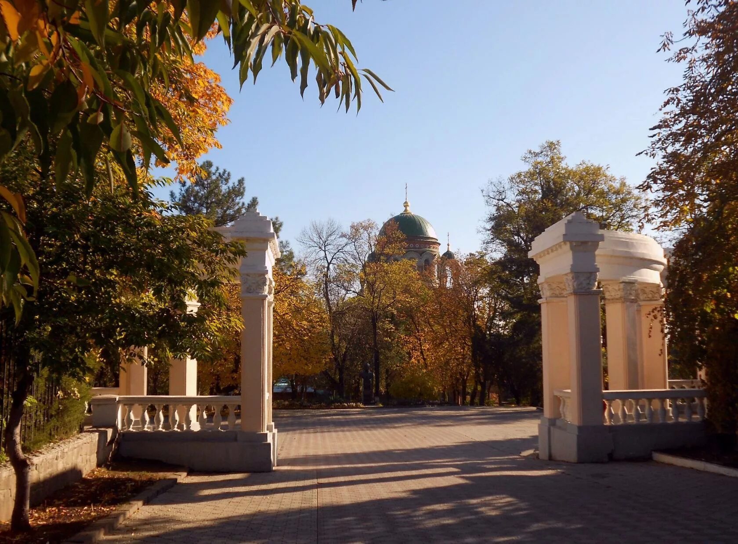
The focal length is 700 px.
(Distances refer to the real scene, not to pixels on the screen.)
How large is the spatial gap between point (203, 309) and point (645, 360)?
1433 cm

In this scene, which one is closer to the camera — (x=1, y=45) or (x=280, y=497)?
(x=1, y=45)

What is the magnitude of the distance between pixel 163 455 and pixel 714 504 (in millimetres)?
9538

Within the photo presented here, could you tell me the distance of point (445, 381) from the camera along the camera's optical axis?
1642 inches

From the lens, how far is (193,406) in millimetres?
14844

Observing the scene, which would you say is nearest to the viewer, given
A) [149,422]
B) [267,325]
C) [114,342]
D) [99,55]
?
[99,55]

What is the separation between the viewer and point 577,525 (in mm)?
8180

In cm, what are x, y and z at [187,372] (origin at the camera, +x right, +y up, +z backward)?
(-411, -228, -1582)

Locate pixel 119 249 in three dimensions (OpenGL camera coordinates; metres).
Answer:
(-2.65, 0.24, -7.39)

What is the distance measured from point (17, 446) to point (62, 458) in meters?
2.75

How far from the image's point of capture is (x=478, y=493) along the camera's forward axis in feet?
35.0

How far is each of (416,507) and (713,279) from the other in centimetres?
654

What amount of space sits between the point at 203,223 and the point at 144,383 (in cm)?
801

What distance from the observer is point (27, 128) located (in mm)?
2857

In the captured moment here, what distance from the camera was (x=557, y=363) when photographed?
51.4 feet

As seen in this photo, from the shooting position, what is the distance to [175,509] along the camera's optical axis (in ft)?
31.2

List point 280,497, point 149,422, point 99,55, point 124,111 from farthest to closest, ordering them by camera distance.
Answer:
point 149,422
point 280,497
point 99,55
point 124,111

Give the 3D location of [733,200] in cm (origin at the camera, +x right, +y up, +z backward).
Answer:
(609, 119, -1164)

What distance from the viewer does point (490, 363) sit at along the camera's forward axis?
3991cm

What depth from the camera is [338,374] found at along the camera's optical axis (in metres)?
44.2

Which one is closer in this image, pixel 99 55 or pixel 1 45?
pixel 1 45

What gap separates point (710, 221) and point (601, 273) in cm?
587

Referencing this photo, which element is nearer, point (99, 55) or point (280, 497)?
point (99, 55)
